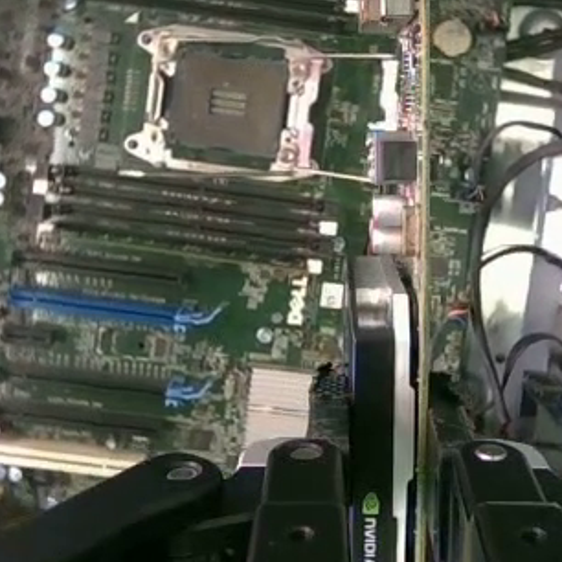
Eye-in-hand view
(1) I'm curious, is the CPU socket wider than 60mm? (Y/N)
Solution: Y
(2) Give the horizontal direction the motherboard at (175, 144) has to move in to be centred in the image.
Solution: right
